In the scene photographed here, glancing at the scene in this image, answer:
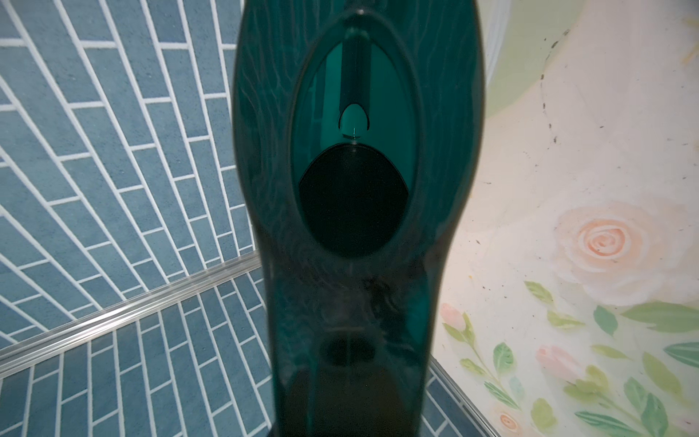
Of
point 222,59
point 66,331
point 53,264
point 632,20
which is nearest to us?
point 632,20

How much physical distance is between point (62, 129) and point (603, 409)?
720 mm

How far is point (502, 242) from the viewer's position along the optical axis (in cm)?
29.7

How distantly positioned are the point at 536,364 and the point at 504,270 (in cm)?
12.1

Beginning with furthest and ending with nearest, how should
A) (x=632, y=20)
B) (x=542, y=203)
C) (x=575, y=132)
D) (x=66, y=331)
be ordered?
(x=66, y=331) > (x=542, y=203) > (x=575, y=132) > (x=632, y=20)

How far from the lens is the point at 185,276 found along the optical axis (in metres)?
0.580

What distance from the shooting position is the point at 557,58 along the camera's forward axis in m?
0.209

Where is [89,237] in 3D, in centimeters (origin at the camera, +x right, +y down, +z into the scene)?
(-42.6, 0.4, 41.2)

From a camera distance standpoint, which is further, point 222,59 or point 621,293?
point 222,59

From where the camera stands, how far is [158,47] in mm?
326

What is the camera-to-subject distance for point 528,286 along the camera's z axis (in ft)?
0.948

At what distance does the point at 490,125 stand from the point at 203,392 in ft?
1.958

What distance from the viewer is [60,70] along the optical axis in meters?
0.291

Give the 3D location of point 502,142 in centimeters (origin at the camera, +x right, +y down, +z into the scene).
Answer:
(17.3, -9.2, 26.3)

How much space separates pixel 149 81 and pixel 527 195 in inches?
19.68

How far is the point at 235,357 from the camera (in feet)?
1.640

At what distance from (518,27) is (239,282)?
64.4 cm

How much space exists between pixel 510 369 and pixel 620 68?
0.334 meters

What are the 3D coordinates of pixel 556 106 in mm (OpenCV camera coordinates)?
(193, -108, 219)

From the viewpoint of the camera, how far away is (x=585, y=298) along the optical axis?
246 millimetres

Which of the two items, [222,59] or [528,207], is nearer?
[528,207]

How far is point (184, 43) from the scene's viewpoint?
1.100ft

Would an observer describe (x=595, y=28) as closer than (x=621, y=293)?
Yes
